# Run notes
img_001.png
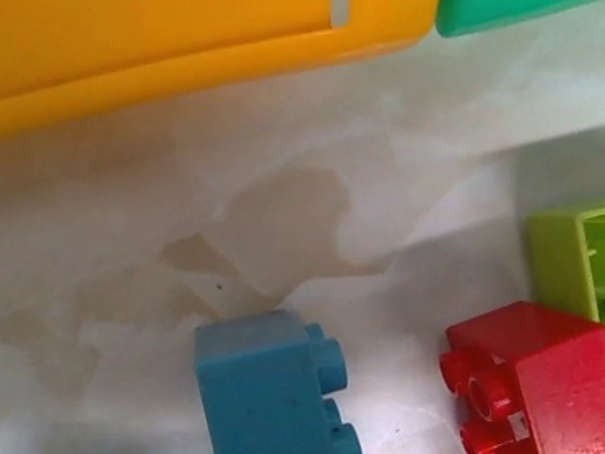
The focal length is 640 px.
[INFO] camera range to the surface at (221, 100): 5.1 inches
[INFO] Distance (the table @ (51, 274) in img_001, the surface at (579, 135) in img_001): 4.6 inches
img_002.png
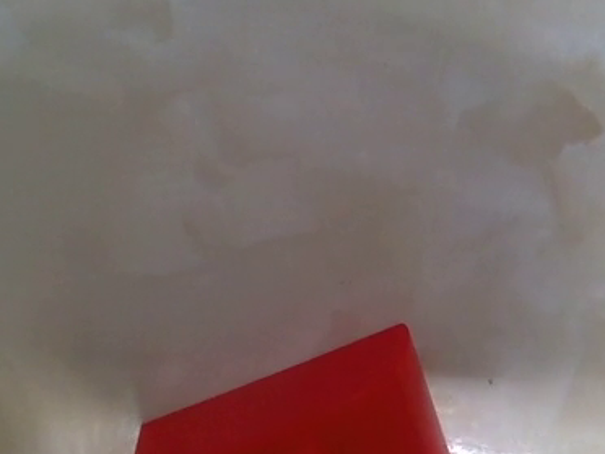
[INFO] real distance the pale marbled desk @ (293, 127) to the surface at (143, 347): 1.7 inches
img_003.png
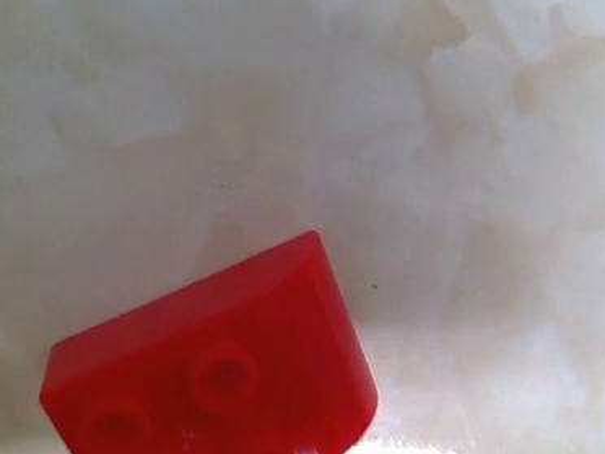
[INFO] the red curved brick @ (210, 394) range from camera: 3.4 inches
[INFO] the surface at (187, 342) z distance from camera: 3.4 inches
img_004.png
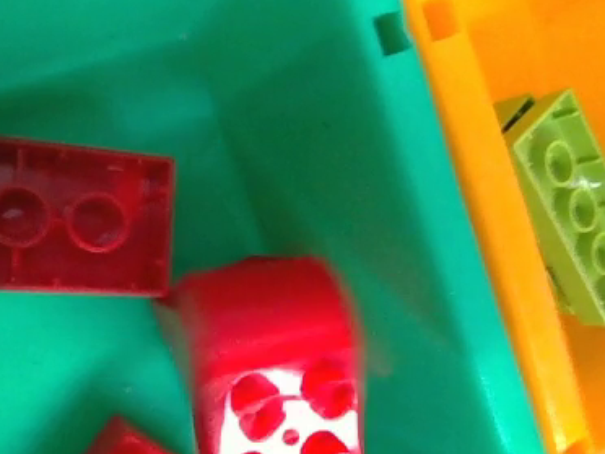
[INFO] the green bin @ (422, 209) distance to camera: 4.4 inches
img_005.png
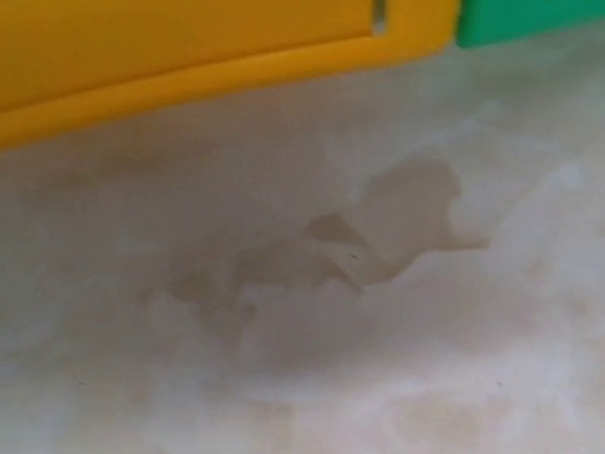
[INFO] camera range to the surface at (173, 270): 6.1 inches
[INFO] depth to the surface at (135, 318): 6.0 inches
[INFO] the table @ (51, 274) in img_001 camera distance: 5.0 inches
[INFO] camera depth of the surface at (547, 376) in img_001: 4.3 inches
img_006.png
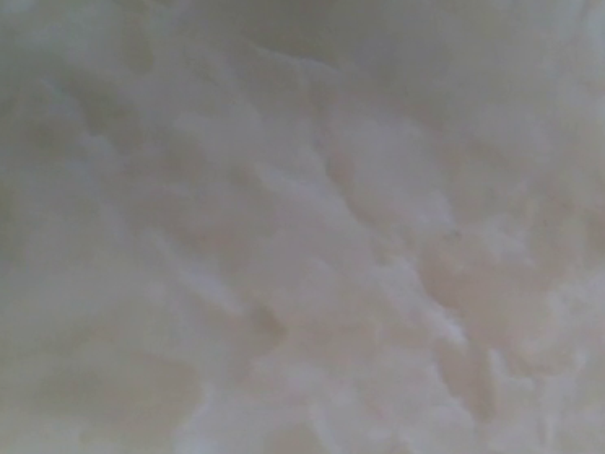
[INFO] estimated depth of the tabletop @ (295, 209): 6.5 inches
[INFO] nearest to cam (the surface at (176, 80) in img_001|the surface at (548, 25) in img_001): The surface at (176, 80) in img_001
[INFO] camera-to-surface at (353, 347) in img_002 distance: 4.1 inches
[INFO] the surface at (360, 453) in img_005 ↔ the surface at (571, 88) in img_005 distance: 4.3 inches
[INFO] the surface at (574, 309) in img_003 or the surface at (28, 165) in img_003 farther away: The surface at (574, 309) in img_003
